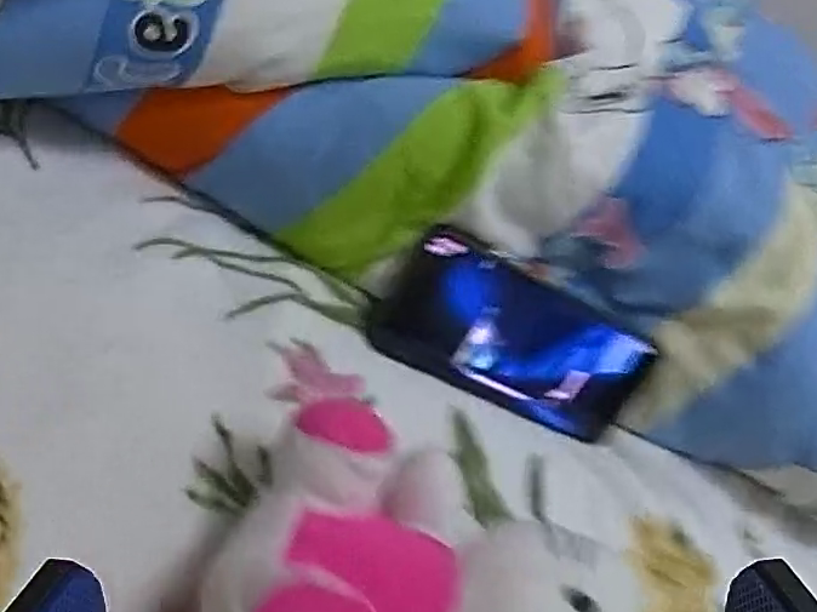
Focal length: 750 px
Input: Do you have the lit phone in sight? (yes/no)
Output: Yes.
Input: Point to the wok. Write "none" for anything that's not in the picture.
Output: none
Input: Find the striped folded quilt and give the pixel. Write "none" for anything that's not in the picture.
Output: (424, 30)
